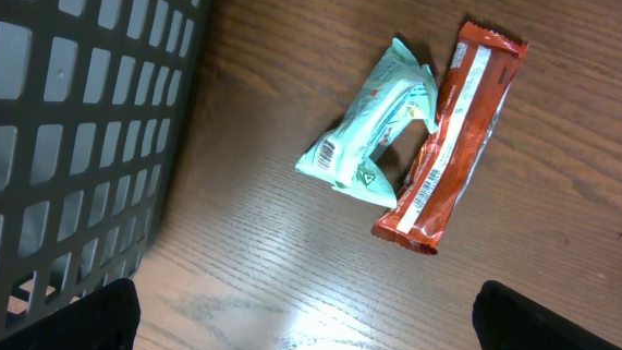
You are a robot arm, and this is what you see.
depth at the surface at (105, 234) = 0.22 meters
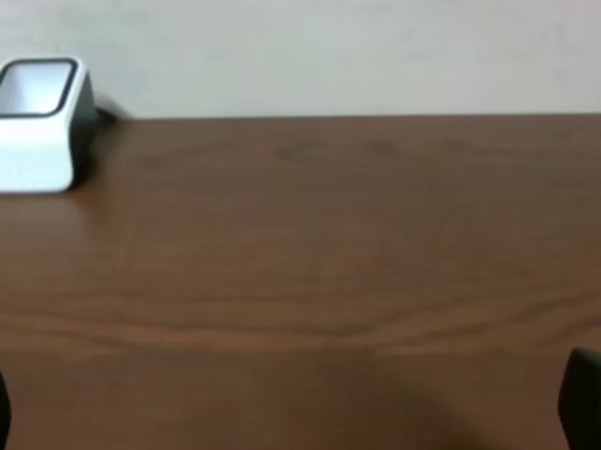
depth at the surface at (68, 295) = 0.36 meters
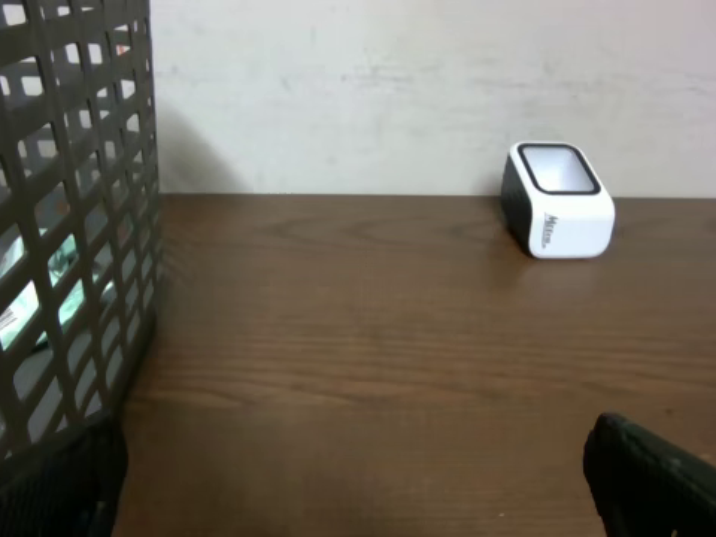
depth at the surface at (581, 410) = 0.33 meters
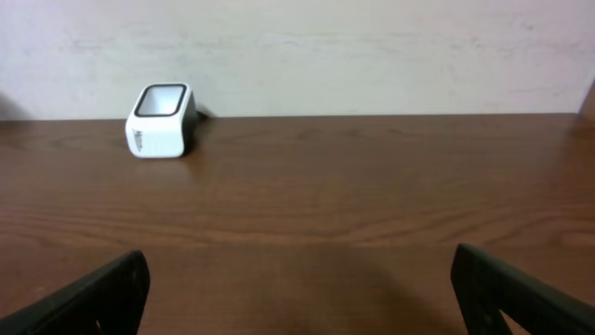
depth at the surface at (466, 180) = 0.41 meters
